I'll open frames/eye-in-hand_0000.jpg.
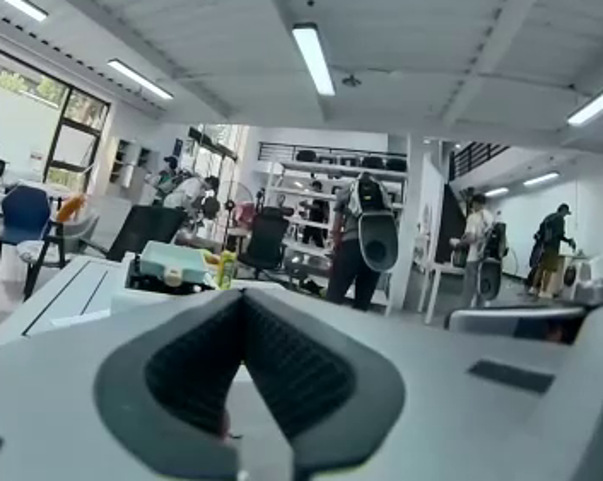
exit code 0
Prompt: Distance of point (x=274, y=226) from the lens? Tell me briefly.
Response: About 3.43 m.

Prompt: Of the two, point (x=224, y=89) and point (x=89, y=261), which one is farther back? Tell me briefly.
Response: Probably point (x=224, y=89).

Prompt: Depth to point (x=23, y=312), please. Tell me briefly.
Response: The depth is 0.33 m.

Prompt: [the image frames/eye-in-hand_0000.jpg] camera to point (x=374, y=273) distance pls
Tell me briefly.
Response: Estimated at 2.36 m.

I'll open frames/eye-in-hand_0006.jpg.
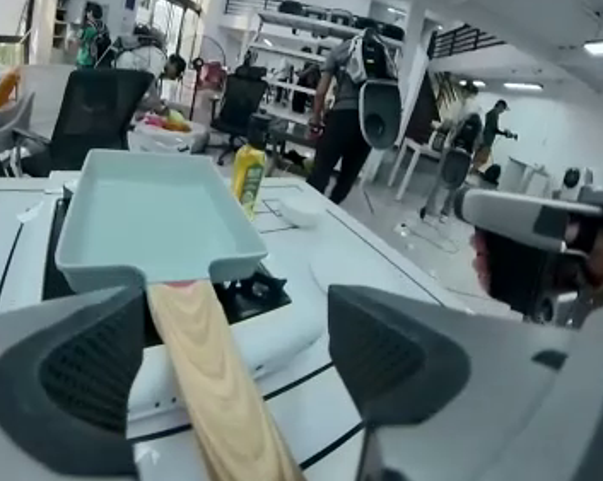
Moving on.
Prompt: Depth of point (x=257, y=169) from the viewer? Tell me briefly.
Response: Around 0.42 m.

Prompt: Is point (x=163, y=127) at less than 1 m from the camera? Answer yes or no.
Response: no

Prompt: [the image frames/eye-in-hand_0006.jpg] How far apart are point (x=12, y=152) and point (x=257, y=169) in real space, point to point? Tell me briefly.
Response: roughly 1.38 m

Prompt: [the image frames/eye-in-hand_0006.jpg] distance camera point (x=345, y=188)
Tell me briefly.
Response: About 2.22 m from the camera.

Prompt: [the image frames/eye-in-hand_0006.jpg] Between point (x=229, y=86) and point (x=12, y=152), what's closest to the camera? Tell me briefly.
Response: Point (x=12, y=152), by the look of it.

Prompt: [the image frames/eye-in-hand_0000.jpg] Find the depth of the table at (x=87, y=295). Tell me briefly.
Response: Estimated at 0.51 m.

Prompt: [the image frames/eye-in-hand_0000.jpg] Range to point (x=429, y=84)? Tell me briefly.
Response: Looks like 2.66 m.

